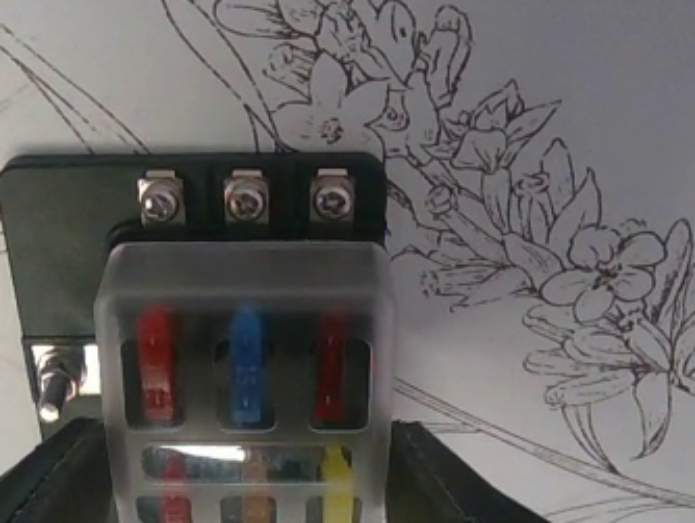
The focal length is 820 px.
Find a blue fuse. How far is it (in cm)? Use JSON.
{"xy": [246, 326], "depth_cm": 13.3}
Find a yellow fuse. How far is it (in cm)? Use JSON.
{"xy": [336, 467], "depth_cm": 14.4}
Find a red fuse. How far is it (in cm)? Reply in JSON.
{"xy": [155, 326], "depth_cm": 13.3}
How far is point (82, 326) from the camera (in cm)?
16.2
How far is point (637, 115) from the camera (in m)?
0.144
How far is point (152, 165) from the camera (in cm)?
14.7
